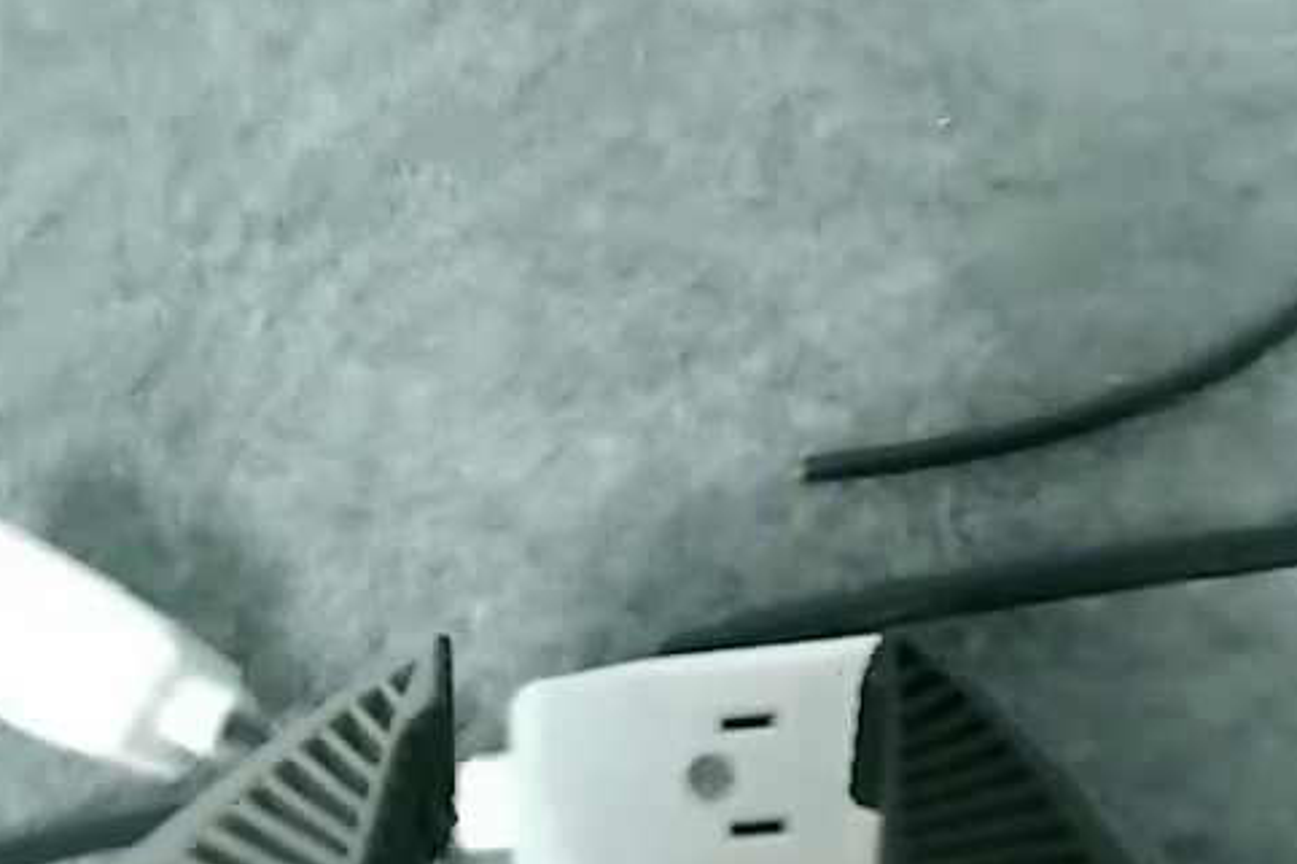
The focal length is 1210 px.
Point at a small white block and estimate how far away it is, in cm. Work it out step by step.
Location: (25, 631)
Opposite edges: (3, 720), (89, 567)
Apparent size = √((89 - 3)² + (720 - 567)²) = 176 px
Real size ≈ 2.3 cm
Depth = focal length · real size / apparent size = 1210 · 2.3 / 176 = 15.8 cm
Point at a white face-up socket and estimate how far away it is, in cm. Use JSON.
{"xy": [695, 779], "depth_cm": 14.1}
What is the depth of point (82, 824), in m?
0.180
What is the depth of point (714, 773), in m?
0.140
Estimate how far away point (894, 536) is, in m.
0.167
